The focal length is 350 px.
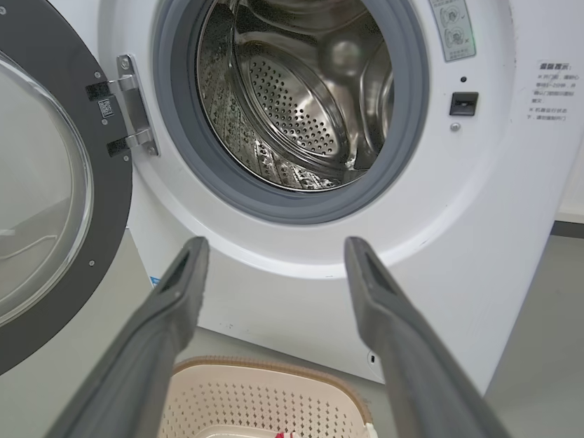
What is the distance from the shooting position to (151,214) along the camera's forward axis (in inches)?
22.36

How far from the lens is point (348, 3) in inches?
25.41

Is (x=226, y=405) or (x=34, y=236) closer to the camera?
(x=34, y=236)

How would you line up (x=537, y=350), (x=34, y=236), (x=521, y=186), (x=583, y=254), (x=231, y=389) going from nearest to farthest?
1. (x=521, y=186)
2. (x=34, y=236)
3. (x=231, y=389)
4. (x=537, y=350)
5. (x=583, y=254)

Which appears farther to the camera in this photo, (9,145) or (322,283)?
(322,283)

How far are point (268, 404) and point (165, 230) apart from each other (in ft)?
1.054

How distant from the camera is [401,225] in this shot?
428mm

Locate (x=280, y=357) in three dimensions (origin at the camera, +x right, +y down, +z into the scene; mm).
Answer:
(-23, 261, 646)

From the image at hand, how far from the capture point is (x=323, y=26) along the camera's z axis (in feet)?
2.266

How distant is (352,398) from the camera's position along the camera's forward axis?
17.18 inches

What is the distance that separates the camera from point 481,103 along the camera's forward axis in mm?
334

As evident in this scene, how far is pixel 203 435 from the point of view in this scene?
528 mm

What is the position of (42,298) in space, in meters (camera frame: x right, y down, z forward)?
(-0.327, 0.104, 0.427)

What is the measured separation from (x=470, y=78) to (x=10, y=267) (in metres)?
0.548

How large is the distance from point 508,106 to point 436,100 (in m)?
0.062

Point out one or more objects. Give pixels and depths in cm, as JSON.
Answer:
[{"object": "door hinge", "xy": [132, 112], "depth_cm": 47.7}]

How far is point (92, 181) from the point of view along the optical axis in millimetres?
445

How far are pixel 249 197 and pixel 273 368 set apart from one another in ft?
0.810
